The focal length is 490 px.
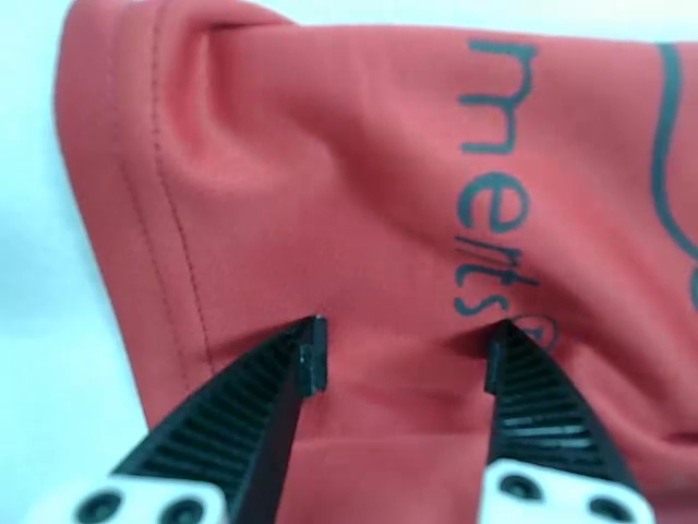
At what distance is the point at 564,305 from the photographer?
0.391ft

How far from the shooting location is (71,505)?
72mm

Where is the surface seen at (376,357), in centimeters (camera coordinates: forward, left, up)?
(13.0, -0.7, -2.5)

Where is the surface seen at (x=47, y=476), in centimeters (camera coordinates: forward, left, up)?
(14.4, 8.8, -6.2)

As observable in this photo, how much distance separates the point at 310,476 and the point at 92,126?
10.8 cm

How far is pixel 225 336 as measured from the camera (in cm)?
12.2

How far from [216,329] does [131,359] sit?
0.94 inches

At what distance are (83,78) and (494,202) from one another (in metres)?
0.088

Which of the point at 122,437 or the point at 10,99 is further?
the point at 122,437

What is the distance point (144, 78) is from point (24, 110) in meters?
0.030

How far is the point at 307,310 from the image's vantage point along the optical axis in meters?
0.123

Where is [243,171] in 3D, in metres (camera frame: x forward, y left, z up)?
(0.106, 0.023, 0.020)

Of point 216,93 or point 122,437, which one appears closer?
point 216,93

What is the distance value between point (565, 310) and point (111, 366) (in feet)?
0.382

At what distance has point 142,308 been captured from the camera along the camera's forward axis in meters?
0.118

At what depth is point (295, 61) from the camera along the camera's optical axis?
0.099 meters

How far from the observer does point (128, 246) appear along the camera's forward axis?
0.366ft

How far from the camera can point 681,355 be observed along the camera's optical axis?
123 mm

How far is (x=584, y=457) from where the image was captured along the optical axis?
0.080 metres
